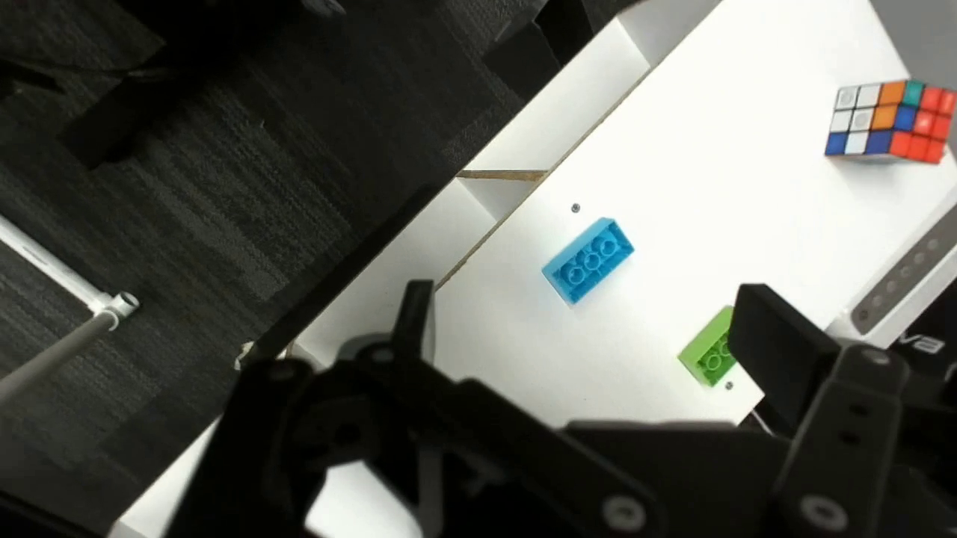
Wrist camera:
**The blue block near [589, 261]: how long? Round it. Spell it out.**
seven centimetres

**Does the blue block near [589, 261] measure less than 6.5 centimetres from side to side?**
yes

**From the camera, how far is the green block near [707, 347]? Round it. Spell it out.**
forty-six centimetres

